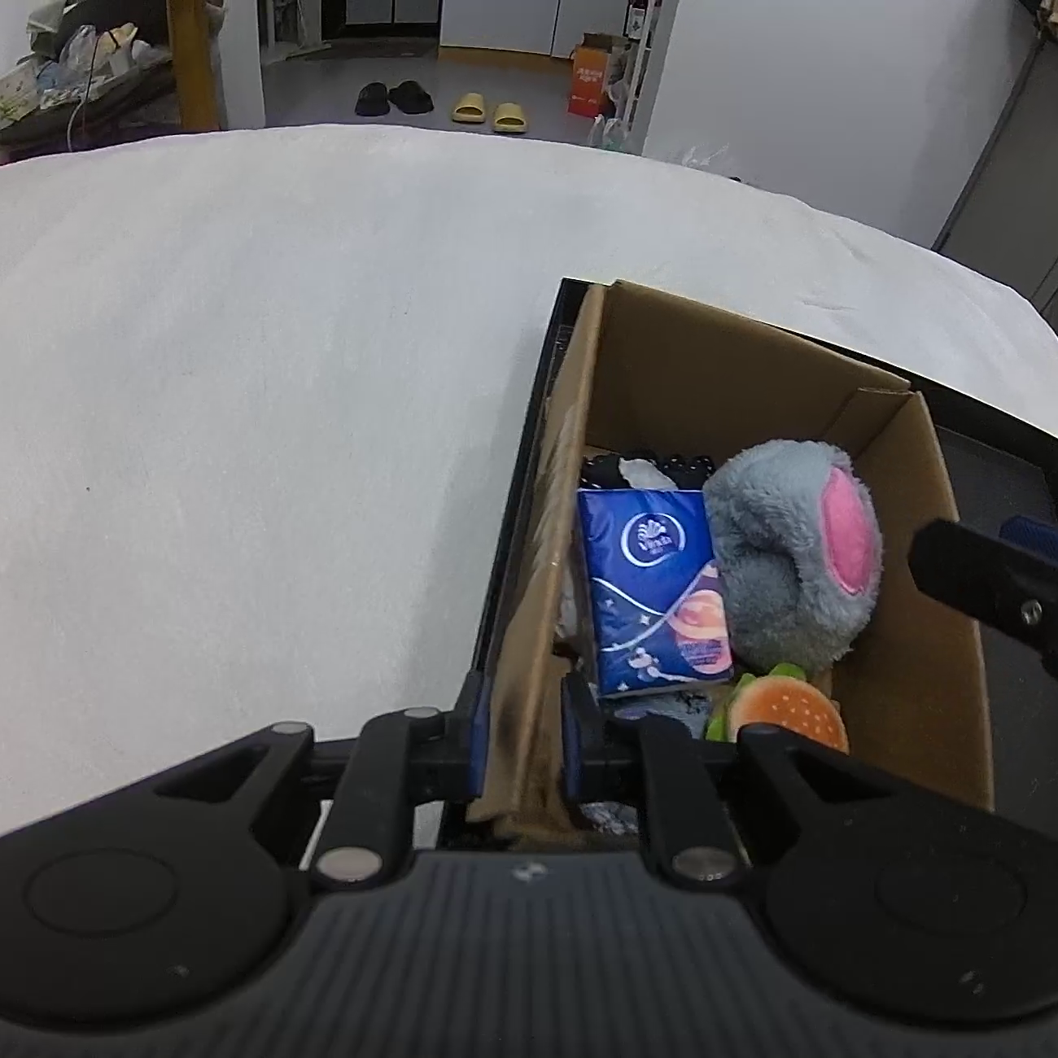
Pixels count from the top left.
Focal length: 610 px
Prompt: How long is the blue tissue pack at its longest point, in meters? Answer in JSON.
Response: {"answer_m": 0.063}

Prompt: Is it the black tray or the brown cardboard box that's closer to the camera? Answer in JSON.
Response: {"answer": "brown cardboard box"}

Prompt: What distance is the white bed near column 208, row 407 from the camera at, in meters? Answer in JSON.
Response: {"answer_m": 0.277}

